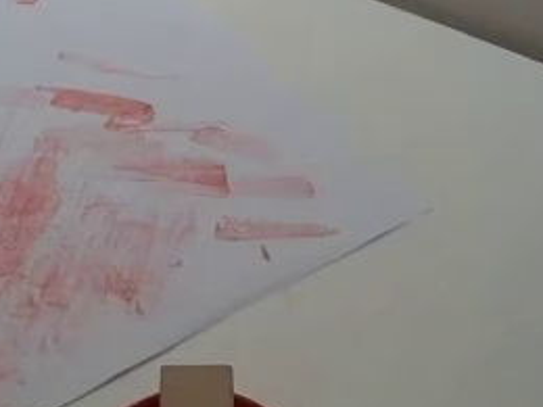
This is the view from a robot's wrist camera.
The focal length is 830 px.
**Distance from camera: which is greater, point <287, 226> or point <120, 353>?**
point <287, 226>

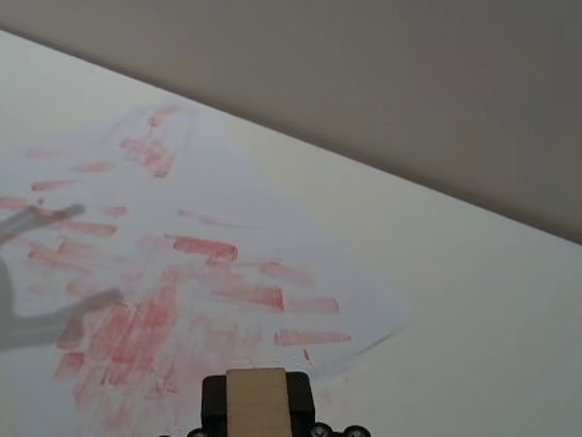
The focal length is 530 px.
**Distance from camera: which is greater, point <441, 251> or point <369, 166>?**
point <369, 166>

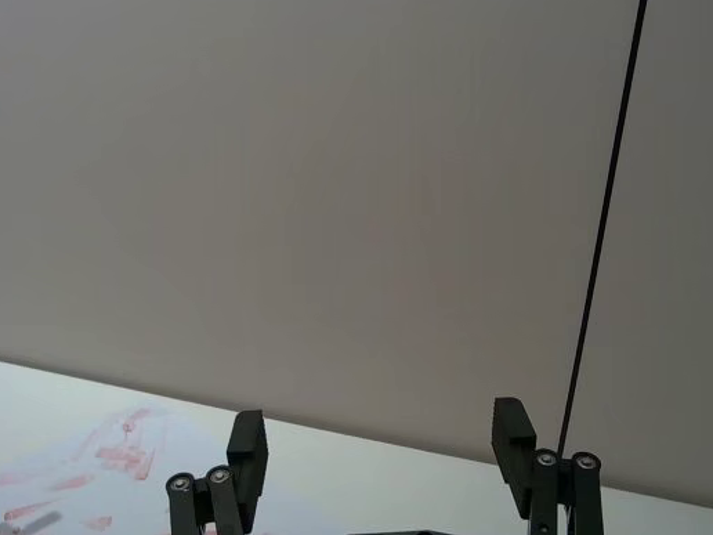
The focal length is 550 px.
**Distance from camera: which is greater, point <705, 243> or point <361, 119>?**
point <361, 119>

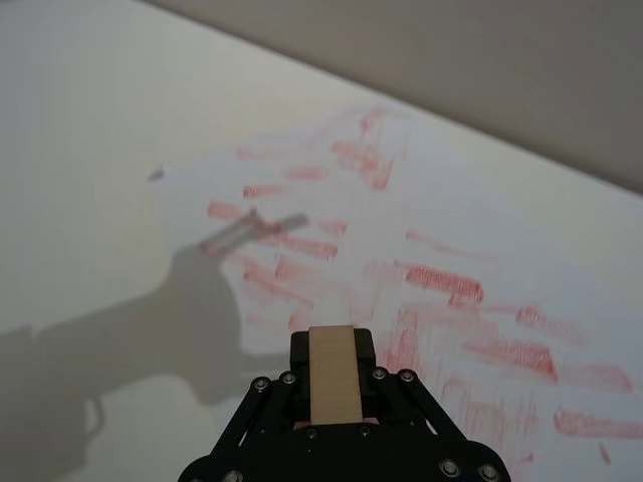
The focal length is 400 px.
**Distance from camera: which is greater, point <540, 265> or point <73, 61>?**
point <73, 61>

